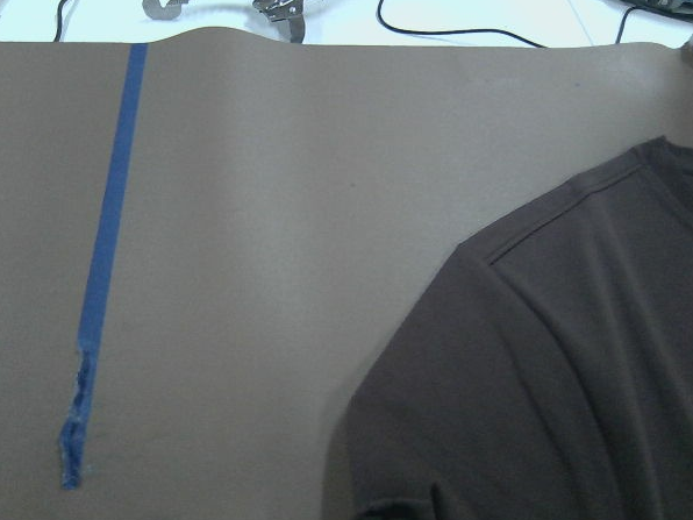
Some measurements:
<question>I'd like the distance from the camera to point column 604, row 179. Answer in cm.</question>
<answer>Around 30.6 cm.</answer>
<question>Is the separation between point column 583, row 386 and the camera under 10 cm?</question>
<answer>no</answer>
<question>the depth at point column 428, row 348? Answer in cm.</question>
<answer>24.2 cm, roughly.</answer>
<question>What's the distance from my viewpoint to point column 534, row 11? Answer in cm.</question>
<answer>About 58.2 cm from the camera.</answer>
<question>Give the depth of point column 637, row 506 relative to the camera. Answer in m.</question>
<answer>Roughly 0.212 m.</answer>
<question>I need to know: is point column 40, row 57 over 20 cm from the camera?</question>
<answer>yes</answer>
